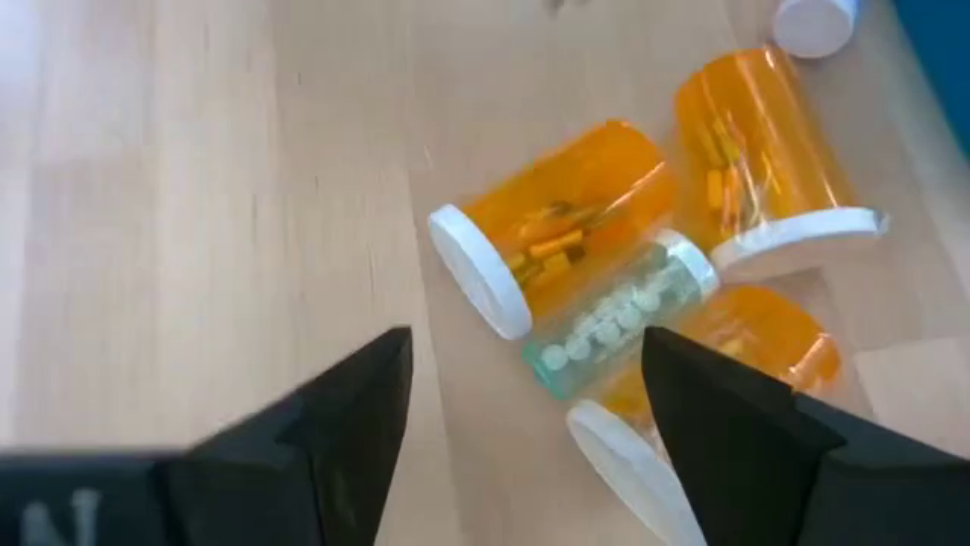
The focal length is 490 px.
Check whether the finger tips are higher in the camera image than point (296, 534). Yes.
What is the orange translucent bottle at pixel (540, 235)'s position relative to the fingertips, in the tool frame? The move that takes the tool tip to the orange translucent bottle at pixel (540, 235), in its own frame, is 6 mm right, 14 mm up and 46 mm forward.
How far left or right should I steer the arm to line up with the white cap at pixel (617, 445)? Measured sideways from the fingers, the position of the white cap at pixel (617, 445) is 27 mm right.
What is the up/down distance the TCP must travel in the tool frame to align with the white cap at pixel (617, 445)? In the tool frame, the up-or-down offset from the tool line to the white cap at pixel (617, 445) is 39 mm down.
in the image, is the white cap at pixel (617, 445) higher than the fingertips No.
